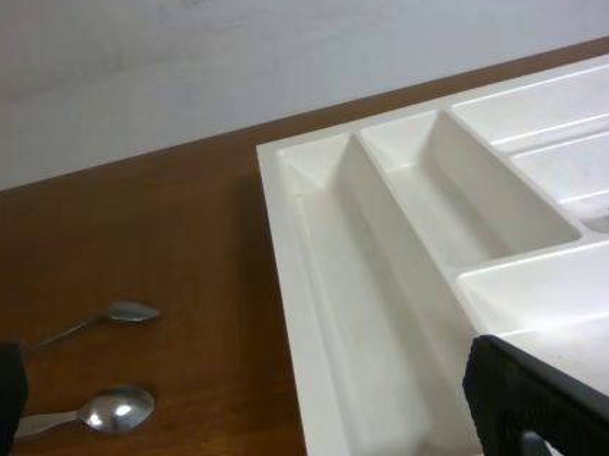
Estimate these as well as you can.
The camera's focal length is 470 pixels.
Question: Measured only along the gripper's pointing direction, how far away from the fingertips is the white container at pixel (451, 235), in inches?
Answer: 9.4 inches

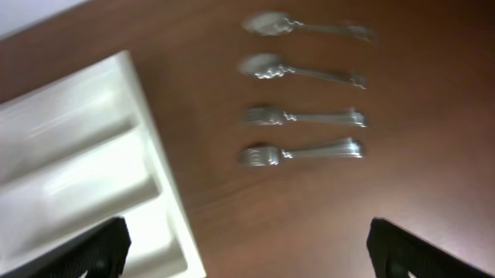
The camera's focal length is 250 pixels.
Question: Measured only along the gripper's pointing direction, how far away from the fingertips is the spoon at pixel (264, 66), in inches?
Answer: 13.3 inches

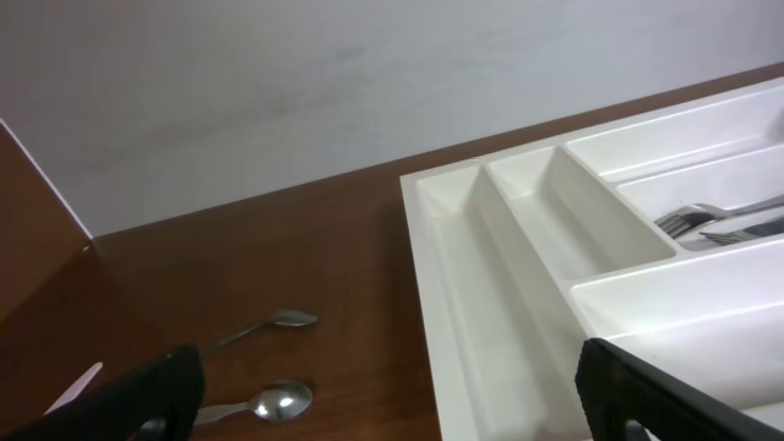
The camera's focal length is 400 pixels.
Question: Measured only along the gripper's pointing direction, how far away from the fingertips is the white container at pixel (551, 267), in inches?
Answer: 6.5 inches

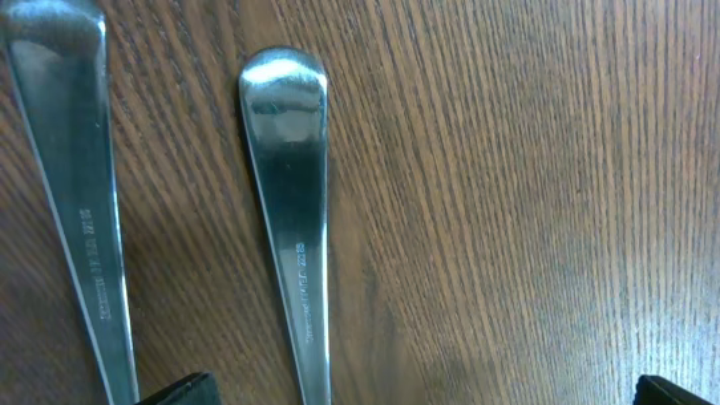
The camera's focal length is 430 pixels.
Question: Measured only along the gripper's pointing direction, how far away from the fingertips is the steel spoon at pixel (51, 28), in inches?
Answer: 1.1 inches

